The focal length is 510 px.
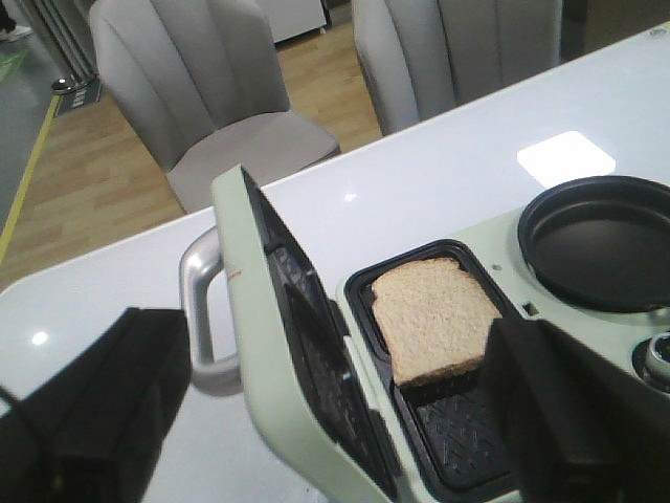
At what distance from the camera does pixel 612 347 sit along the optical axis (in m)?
0.416

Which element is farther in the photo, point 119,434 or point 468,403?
point 468,403

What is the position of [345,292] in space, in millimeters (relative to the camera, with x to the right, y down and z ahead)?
(10, 66, 528)

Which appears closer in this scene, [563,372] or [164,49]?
[563,372]

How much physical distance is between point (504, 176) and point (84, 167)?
259.5 cm

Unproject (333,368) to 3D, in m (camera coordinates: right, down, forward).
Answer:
(-0.002, 0.092, 0.338)

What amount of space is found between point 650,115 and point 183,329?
0.779 m

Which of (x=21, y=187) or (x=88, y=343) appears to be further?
(x=21, y=187)

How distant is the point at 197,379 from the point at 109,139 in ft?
9.628

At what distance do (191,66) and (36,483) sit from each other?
158.7cm

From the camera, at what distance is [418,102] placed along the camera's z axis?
129.6 centimetres

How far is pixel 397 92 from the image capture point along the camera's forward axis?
47.90 inches

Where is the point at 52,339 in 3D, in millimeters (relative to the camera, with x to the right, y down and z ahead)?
(-368, 144, 673)

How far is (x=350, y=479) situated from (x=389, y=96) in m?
1.030

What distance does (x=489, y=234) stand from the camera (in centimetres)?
53.8

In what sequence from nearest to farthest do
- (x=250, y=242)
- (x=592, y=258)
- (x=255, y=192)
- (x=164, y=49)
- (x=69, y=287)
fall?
(x=250, y=242), (x=255, y=192), (x=592, y=258), (x=69, y=287), (x=164, y=49)

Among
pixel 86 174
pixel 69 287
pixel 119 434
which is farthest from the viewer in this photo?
pixel 86 174

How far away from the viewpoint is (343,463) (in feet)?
0.870

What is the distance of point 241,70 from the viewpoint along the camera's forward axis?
153.6 cm

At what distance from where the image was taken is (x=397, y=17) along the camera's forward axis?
3.875 feet

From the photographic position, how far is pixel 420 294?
0.489 metres

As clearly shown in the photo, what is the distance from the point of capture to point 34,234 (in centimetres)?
237.7

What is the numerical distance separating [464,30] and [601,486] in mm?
1294
